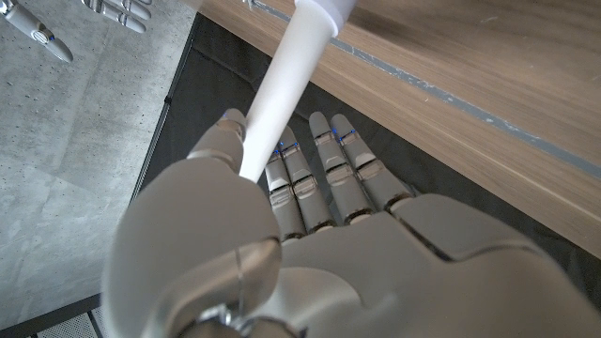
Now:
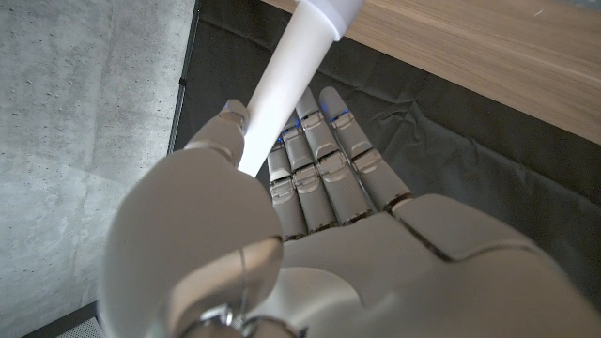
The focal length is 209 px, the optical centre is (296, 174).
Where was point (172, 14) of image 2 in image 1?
[166, 39]
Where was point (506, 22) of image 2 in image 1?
[411, 101]
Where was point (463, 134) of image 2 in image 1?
[404, 180]
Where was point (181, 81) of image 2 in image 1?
[167, 99]
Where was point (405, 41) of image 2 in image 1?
[356, 98]
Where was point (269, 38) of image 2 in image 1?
[252, 74]
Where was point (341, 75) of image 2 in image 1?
[309, 116]
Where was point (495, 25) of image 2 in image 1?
[406, 101]
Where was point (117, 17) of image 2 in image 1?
[112, 36]
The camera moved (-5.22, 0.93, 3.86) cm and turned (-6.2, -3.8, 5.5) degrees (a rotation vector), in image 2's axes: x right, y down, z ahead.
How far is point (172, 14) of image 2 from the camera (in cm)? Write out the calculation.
Match in image 1: (166, 39)
Lens distortion: small, but non-square pixels can throw off triangulation
Depth ≈ 74.2 cm
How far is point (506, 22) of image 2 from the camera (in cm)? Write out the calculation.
Match in image 1: (411, 101)
Lens distortion: small, but non-square pixels can throw off triangulation
Depth ≈ 20.3 cm
